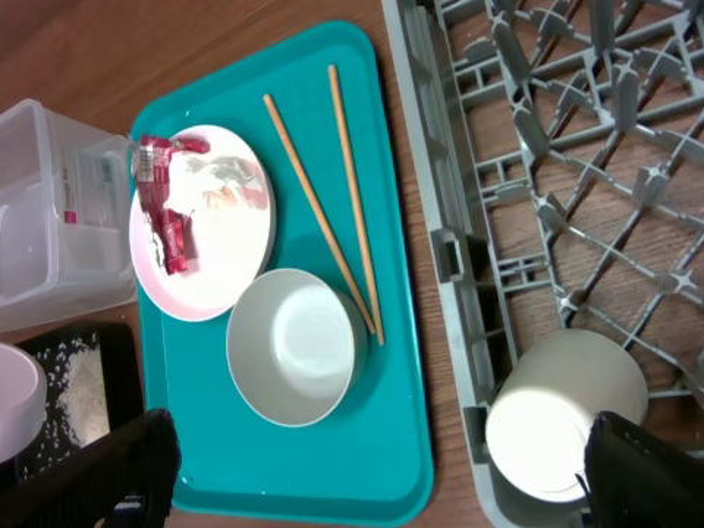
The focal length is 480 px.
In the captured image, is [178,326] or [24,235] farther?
[24,235]

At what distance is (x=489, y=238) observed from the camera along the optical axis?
12.87 inches

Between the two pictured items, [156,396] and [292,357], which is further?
[156,396]

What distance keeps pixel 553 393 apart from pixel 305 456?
0.260 metres

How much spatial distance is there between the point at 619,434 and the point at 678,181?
0.878 ft

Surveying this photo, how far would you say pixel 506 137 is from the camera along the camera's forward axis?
0.337 metres

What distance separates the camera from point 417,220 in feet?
1.212

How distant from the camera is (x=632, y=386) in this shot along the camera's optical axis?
9.62 inches

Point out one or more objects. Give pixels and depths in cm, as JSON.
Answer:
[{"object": "white cup", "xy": [559, 418], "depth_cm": 20.9}]

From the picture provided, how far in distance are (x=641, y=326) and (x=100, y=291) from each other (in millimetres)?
485

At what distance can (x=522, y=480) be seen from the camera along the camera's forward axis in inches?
8.55

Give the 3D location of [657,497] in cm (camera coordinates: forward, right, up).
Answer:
(6.9, 4.7, -3.6)

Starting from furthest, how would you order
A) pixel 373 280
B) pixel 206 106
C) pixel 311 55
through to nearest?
pixel 206 106, pixel 311 55, pixel 373 280

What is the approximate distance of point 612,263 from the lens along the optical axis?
29.9cm

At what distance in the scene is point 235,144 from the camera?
443 mm

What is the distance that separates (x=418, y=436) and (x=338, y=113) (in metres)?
0.269

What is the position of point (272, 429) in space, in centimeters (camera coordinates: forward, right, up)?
(42.9, -7.1, -14.7)

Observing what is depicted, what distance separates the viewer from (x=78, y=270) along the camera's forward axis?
0.457 metres
